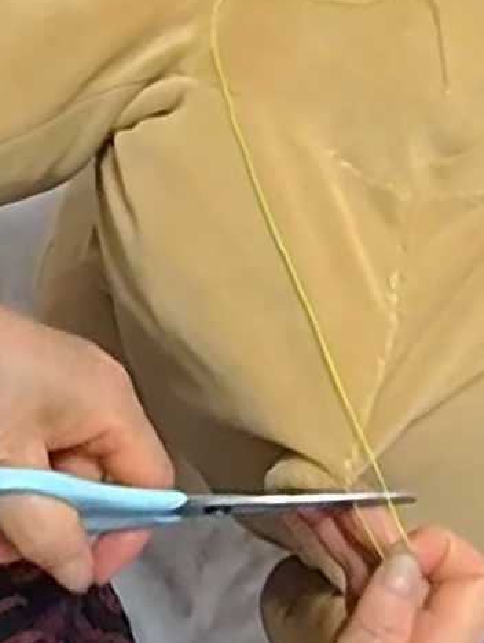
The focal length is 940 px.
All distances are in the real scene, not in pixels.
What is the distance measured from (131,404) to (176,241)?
0.288ft

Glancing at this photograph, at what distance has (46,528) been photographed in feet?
1.04

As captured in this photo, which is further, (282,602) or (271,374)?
(282,602)

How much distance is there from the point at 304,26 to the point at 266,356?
0.465 feet

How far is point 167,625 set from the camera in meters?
0.79

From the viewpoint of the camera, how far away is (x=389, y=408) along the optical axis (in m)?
0.35

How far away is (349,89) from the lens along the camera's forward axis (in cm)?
38.2

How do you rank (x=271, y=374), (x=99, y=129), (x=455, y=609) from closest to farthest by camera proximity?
(x=455, y=609) < (x=271, y=374) < (x=99, y=129)

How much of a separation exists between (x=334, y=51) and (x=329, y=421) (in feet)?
0.51

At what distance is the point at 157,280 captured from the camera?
0.40 meters

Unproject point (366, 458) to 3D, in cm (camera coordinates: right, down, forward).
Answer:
(4.7, 5.1, 35.5)

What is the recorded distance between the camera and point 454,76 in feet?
1.27

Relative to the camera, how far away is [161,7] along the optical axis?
15.61 inches

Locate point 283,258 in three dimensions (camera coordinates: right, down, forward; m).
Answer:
(0.017, -0.025, 0.374)

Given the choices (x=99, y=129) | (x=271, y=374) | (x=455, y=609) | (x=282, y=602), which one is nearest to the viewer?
(x=455, y=609)

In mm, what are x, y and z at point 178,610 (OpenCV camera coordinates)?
(-52, 235, 797)

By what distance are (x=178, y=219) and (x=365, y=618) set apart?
17.4 cm

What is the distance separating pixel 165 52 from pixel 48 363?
0.506 ft

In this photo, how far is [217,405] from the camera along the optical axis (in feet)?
1.28

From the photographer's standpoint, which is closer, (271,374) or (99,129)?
(271,374)

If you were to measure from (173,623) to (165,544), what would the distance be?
6.1cm

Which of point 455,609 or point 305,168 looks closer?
point 455,609

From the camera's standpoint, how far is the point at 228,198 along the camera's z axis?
0.38m
